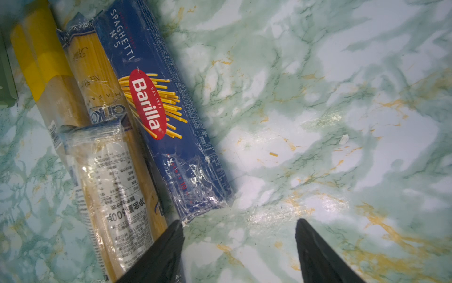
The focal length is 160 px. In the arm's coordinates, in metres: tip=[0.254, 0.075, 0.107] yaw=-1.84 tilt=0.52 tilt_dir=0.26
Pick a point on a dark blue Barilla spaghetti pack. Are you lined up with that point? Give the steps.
Dark blue Barilla spaghetti pack: at (156, 93)
Spot straight below the gripper: (259, 180)
Error right in the picture ≈ -0.111 m
Error up in the picture ≈ 0.096 m
Picture right, in the arm's axes = (cos(yaw), sin(yaw)) = (cos(-1.84), sin(-1.84)) = (-0.266, -0.964)
Picture up, in the arm's axes = (-sin(yaw), cos(yaw)) = (0.964, -0.266)
Move = error right × picture right + error up × picture up = -0.111 × (-0.266, -0.964) + 0.096 × (0.964, -0.266) = (0.122, 0.081) m
Goal = tip + move = (0.254, 0.075) + (0.122, 0.081) = (0.376, 0.156) m
Distance to move = √(0.122² + 0.081²) = 0.146 m
Lined up (within 0.02 m)? 0.146 ≥ 0.02, so no
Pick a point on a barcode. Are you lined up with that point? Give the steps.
Barcode: at (52, 128)
Spot straight below the gripper: (259, 180)
Error right in the picture ≈ -0.308 m
Error up in the picture ≈ 0.062 m
Picture right, in the arm's axes = (cos(yaw), sin(yaw)) = (cos(-1.84), sin(-1.84)) = (-0.266, -0.964)
Picture up, in the arm's axes = (-sin(yaw), cos(yaw)) = (0.964, -0.266)
Move = error right × picture right + error up × picture up = -0.308 × (-0.266, -0.964) + 0.062 × (0.964, -0.266) = (0.142, 0.280) m
Goal = tip + move = (0.254, 0.075) + (0.142, 0.280) = (0.396, 0.355) m
Distance to move = √(0.142² + 0.280²) = 0.314 m
Lined up (within 0.02 m)? 0.314 ≥ 0.02, so no
